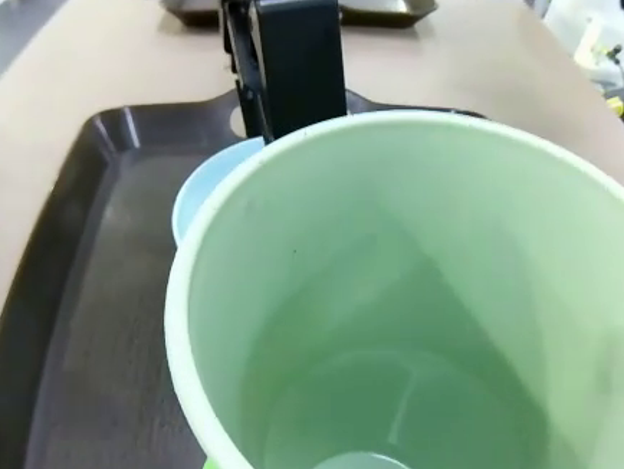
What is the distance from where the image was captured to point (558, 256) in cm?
11.5

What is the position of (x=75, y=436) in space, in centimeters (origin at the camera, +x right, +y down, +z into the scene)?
(-10.9, 8.9, 20.9)

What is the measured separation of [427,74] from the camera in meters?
0.445

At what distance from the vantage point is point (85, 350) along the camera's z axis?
0.789 ft

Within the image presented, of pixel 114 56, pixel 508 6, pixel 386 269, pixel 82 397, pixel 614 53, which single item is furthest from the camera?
pixel 614 53

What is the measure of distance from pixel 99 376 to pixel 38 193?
15.9 centimetres

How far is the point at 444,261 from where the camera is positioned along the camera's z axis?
0.137m

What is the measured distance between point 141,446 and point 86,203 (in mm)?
164

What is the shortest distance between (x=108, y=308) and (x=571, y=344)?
22.3cm

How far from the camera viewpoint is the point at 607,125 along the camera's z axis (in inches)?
16.25

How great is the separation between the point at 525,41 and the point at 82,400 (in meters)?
0.544

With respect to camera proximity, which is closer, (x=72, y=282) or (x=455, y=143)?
(x=455, y=143)

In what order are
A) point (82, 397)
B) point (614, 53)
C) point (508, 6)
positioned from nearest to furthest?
point (82, 397) < point (508, 6) < point (614, 53)

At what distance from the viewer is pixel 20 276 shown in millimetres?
239

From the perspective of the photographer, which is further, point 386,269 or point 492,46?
point 492,46

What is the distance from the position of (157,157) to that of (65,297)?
123 mm

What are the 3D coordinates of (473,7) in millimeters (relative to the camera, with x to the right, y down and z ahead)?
(192, -279, 577)

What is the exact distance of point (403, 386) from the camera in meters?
0.166

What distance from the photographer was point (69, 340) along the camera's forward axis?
24.4 cm

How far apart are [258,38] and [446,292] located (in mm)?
108

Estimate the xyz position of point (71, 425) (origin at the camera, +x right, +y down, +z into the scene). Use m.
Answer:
(-0.112, 0.085, 0.212)

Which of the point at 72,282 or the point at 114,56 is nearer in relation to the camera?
the point at 72,282

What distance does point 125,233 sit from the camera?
29.6cm
